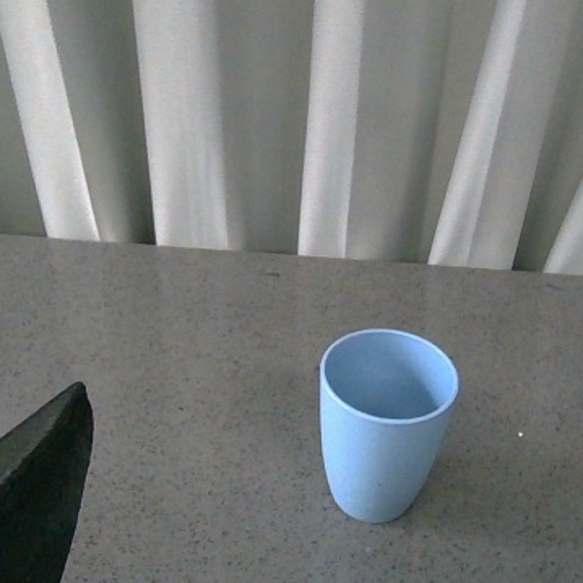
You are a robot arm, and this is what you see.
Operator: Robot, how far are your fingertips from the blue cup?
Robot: 24.3 centimeters
